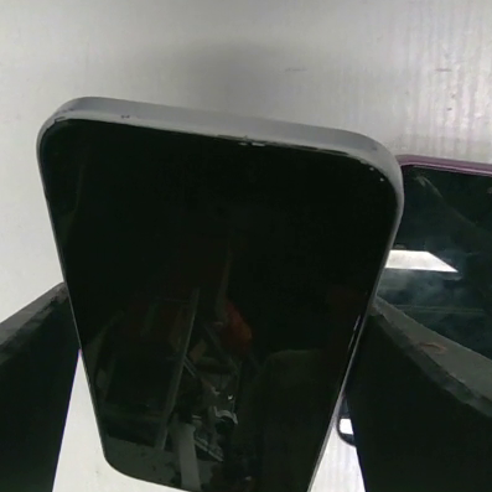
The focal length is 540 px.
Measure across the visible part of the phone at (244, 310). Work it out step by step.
Actual size ~ 6.8 cm
Edge pixels: (67, 286), (359, 327)
Apparent size = sqrt((359 - 67)**2 + (327 - 286)**2) = 295 px
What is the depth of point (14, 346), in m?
0.098
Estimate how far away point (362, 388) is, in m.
0.125
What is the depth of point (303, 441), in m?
0.151
